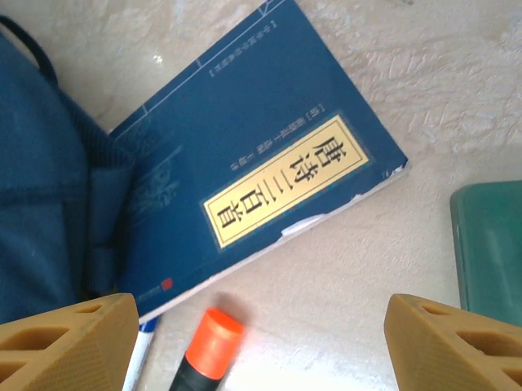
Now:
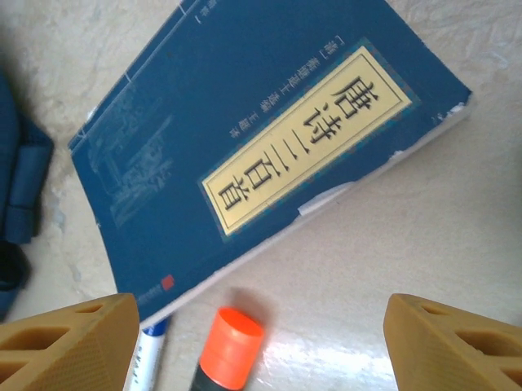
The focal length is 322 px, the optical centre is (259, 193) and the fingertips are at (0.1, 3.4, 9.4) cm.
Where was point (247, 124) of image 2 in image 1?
[245, 161]
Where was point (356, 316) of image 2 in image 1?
[319, 319]
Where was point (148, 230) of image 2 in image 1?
[152, 239]
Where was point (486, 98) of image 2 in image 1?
[420, 161]
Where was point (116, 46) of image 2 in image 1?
[134, 80]
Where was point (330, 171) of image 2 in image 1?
[307, 204]
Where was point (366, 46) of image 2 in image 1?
[340, 115]
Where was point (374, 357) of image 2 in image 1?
[332, 353]
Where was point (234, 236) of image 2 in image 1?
[227, 249]
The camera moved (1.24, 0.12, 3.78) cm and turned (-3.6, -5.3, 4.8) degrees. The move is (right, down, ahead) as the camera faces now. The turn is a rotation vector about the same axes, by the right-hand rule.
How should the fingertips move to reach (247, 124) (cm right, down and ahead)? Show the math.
Same point in image 1: (245, 161)
Lens distortion: small
Corrected for the turn = (245, 161) rotated by (3.6, 5.3, -4.8) degrees = (271, 140)
Disparity in x = 271 - 247 = 24 px
Pixels from centre = 271 - 259 = 12 px
Depth = (focal length × move right - pixels from centre × move ahead) / disparity = (322 × 1.24 - 12 × 3.78) / 24 = (399.28 - 45.36) / 24 = 353.92 / 24 = 14.7 cm
Right of the camera = (x - centre x) × depth / focal length = (247 - 259) × 14.7 / 322 = -0.5 cm
Down from the camera = (y - centre y) × depth / focal length = (124 - 193) × 14.7 / 322 = -3.1 cm
From the fingertips = (right, down, depth) - fingertips = (-0.5, -3.1, 14.7) - (0.1, 3.4, 9.4) = (-0.6, -6.5, 5.3) cm
Would closing now pinch that exact spot? no
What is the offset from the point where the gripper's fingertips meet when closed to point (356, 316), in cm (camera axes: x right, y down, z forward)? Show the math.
Same point in image 1: (319, 319)
Lens distortion: small
Corrected for the turn = (319, 319) rotated by (3.6, 5.3, -4.8) degrees = (358, 292)
Disparity in y = 292 - 316 = -24 px
Pixels from centre = 292 - 193 = 99 px
Depth = (focal length × move down - pixels from centre × move ahead) / disparity = (322 × 0.12 - 99 × 3.78) / (-24) = (38.64 - 374.22) / (-24) = -335.58 / (-24) = 14.0 cm
Right of the camera = (x - centre x) × depth / focal length = (356 - 259) × 14.0 / 322 = 4.2 cm
Down from the camera = (y - centre y) × depth / focal length = (316 - 193) × 14.0 / 322 = 5.3 cm
From the fingertips = (right, down, depth) - fingertips = (4.2, 5.3, 14.0) - (0.1, 3.4, 9.4) = (4.1, 1.9, 4.6) cm
Would closing now pinch that exact spot? no
